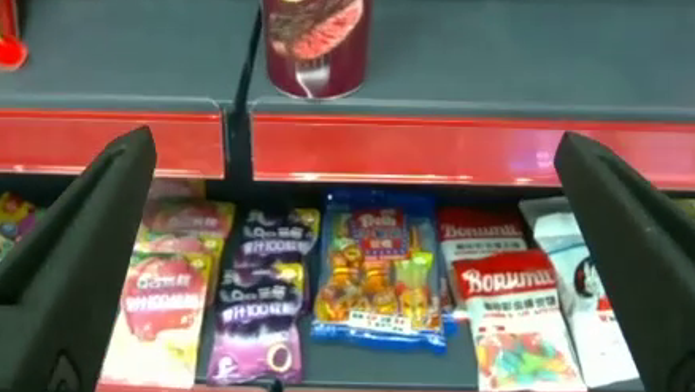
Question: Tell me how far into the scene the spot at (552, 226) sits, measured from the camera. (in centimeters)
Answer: ~71.2 centimeters.

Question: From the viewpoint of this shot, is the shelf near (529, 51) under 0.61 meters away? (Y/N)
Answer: Y.

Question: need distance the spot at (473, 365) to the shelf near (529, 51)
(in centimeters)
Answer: ~41.0 centimeters.

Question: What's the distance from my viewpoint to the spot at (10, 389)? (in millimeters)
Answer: ~63 millimeters.

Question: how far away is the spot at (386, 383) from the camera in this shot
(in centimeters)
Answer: ~61.8 centimeters.

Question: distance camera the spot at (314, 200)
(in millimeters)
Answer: ~762 millimeters.

